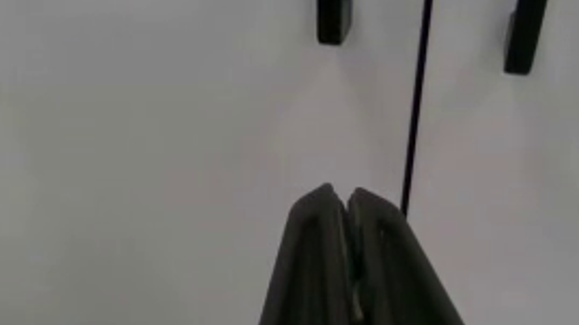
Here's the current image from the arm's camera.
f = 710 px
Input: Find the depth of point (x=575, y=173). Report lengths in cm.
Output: About 33.0 cm
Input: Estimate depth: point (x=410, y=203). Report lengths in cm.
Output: About 36.6 cm
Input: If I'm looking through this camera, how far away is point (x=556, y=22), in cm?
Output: About 29.3 cm
